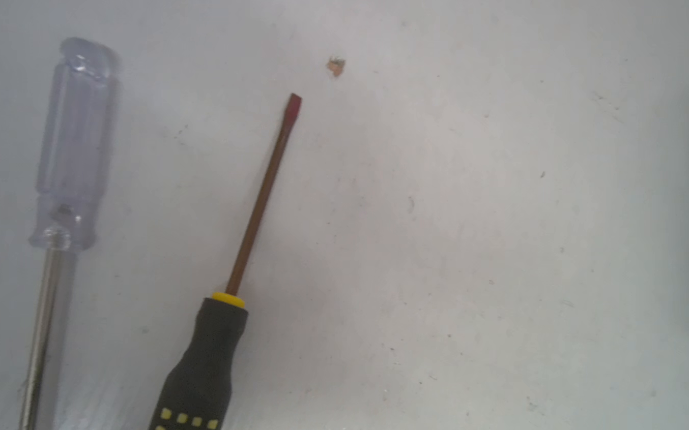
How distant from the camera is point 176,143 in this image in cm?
15.2

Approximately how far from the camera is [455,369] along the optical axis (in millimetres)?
186

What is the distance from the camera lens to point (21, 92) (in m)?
0.133

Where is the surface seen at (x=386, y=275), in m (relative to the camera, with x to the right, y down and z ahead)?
(0.022, 0.031, 0.181)

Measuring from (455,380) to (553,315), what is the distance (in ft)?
0.275

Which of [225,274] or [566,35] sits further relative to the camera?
[566,35]

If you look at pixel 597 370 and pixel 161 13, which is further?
pixel 597 370

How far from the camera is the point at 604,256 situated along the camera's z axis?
252mm

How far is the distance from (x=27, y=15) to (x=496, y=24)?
0.260 metres

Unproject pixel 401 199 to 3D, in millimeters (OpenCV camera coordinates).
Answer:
(31, -7, 195)

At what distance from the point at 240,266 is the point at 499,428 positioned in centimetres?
16.7

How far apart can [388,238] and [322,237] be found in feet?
0.123

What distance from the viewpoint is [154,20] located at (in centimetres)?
16.1

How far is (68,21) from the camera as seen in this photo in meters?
0.146

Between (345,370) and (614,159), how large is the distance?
0.254m

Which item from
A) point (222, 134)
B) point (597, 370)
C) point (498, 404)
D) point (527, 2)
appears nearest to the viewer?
point (222, 134)

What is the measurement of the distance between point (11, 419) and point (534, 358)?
25.8 centimetres

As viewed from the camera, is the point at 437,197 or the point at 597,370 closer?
the point at 437,197

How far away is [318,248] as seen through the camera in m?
0.169

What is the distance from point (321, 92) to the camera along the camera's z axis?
0.620 feet

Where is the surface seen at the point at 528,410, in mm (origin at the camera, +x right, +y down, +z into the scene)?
(108, 109, 200)

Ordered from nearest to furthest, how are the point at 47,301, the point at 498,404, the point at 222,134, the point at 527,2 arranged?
the point at 47,301
the point at 222,134
the point at 498,404
the point at 527,2

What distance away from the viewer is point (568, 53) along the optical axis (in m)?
0.282
